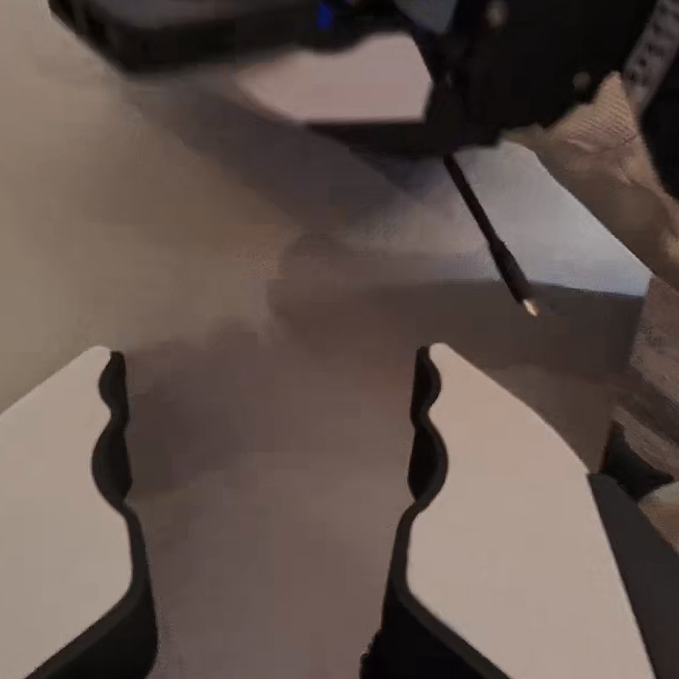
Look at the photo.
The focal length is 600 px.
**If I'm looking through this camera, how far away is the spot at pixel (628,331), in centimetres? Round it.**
45 centimetres

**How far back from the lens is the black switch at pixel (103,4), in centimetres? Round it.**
15 centimetres

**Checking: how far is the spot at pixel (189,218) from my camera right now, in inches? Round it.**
13 inches

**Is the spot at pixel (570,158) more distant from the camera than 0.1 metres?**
yes

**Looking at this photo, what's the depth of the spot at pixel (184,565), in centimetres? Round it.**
23 centimetres

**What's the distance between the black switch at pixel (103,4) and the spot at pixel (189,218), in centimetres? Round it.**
19 centimetres

